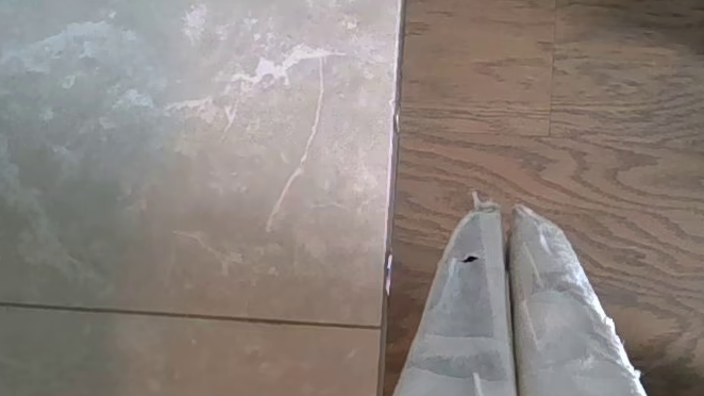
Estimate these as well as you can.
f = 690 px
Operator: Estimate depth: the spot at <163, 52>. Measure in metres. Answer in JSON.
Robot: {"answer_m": 0.635}
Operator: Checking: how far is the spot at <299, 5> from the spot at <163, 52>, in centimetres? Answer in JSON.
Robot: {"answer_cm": 12.5}
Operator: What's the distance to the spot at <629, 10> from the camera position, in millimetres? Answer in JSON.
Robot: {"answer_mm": 584}
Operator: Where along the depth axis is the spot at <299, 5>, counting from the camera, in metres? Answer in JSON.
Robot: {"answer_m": 0.624}
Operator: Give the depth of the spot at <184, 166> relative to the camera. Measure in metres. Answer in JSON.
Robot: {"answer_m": 0.621}
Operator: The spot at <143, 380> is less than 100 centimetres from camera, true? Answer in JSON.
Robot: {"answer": true}
